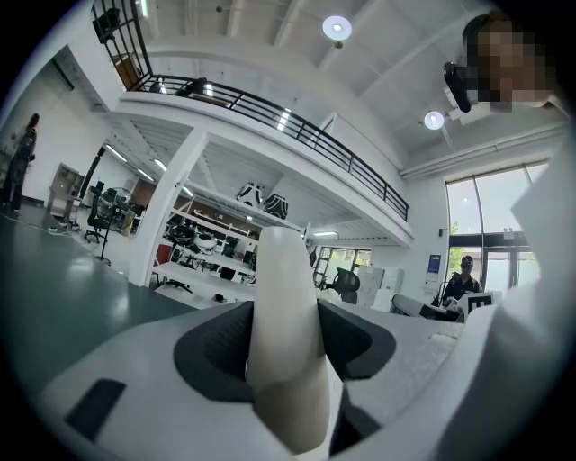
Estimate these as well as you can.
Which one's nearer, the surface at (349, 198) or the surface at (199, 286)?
The surface at (199, 286)

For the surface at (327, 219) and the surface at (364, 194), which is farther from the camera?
The surface at (327, 219)

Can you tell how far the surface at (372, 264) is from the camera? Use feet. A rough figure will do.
13 feet

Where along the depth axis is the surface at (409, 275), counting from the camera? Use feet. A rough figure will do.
9 feet

